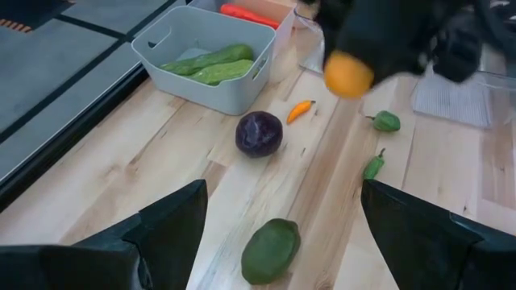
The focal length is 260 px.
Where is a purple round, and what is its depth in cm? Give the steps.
Pixel: (258, 132)
Edges: (235, 134), (282, 134)
Apparent size = 282 - 235 = 47 px
Real size ~ 6.1 cm
Depth = focal length * real size / apparent size = 260 * 6.1 / 47 = 33.7 cm
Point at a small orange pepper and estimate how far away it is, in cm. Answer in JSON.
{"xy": [301, 109], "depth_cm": 40.8}
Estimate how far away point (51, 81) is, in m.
1.72
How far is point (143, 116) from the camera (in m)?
0.42
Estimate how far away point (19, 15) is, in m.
2.15
